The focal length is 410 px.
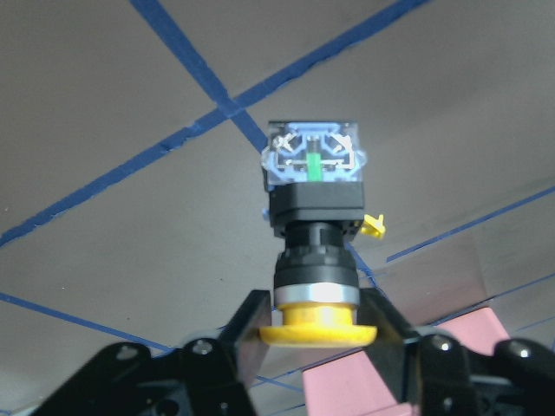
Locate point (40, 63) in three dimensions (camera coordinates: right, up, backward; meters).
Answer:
(-0.108, 0.063, -0.178)

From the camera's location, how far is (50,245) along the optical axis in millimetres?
274

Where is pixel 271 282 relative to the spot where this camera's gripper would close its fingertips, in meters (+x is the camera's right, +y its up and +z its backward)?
(-0.023, -0.032, -0.221)

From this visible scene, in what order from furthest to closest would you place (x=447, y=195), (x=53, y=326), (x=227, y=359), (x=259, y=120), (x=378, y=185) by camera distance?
(x=53, y=326) → (x=447, y=195) → (x=378, y=185) → (x=259, y=120) → (x=227, y=359)

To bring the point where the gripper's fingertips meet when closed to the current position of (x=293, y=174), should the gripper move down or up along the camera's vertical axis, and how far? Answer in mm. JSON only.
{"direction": "up", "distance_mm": 50}

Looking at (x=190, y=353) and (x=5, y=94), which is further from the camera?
(x=5, y=94)

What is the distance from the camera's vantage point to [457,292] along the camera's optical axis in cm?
50.3

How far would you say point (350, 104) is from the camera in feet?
0.764

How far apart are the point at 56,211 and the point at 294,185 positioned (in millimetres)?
184

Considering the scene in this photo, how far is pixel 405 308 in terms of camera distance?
0.507 m

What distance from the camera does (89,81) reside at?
19.0cm

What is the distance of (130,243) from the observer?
290 millimetres

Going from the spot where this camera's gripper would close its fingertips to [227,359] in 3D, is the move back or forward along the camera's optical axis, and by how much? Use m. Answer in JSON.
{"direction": "back", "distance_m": 0.058}

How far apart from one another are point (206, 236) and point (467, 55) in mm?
207

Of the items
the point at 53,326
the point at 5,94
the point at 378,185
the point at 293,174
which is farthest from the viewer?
the point at 53,326

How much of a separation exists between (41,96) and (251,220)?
0.507 ft

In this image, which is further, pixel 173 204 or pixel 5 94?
pixel 173 204

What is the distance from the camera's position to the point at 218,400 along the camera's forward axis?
0.080 meters

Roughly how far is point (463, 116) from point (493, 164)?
0.070 meters

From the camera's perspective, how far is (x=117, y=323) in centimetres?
38.1

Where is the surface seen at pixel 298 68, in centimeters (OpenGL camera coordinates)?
(0.7, 7.1, -20.7)

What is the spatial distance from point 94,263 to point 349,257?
0.759 feet

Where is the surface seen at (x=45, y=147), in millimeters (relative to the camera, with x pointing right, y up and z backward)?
(-126, 31, -213)

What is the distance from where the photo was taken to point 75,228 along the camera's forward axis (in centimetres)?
26.6

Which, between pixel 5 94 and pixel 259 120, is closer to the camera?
pixel 5 94

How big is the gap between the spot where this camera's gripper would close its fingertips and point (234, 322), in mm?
45

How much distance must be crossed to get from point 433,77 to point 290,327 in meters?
0.173
